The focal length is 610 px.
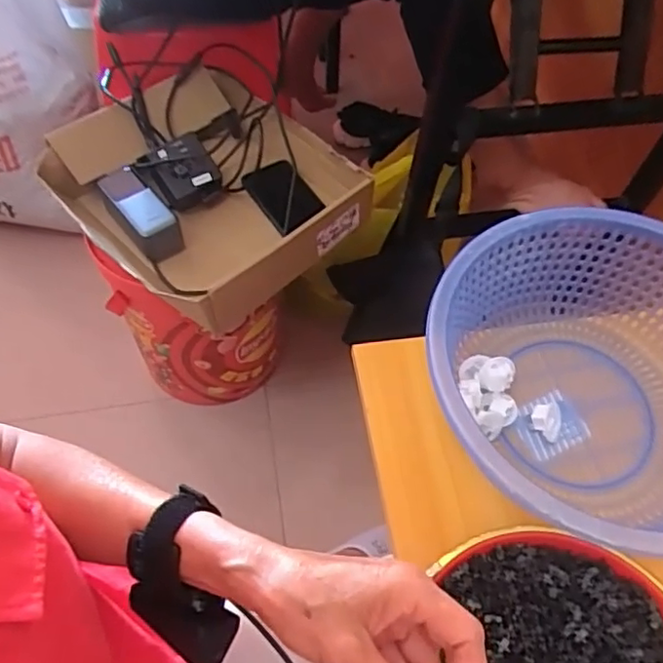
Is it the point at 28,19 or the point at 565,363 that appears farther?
the point at 28,19

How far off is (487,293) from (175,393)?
0.654 m

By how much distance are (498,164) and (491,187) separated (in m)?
0.053

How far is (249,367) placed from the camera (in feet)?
3.286

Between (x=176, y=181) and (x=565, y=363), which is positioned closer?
(x=565, y=363)

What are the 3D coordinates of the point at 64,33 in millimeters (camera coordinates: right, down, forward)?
(-471, -527, 1085)

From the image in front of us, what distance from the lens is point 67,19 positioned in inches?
45.93

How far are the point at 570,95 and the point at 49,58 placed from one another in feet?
2.737

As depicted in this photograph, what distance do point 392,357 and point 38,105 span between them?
816mm

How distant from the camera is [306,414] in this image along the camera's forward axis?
1142 mm

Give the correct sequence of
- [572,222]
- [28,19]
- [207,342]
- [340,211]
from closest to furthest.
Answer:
[572,222], [340,211], [207,342], [28,19]

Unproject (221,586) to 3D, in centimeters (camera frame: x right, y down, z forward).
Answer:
(-5.8, 13.6, 32.6)

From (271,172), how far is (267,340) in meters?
0.276

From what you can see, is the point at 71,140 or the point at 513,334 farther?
the point at 71,140

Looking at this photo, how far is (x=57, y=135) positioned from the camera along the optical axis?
0.770 meters

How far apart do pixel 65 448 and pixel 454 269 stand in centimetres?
30.5

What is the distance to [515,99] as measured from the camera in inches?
29.29

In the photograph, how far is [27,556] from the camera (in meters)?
0.293

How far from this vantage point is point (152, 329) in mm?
863

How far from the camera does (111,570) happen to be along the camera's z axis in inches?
17.98

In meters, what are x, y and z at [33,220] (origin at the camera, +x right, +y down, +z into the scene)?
(-0.548, -0.203, 1.127)

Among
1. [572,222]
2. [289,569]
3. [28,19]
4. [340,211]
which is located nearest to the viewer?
[289,569]

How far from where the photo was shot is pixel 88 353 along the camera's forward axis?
1.387 metres
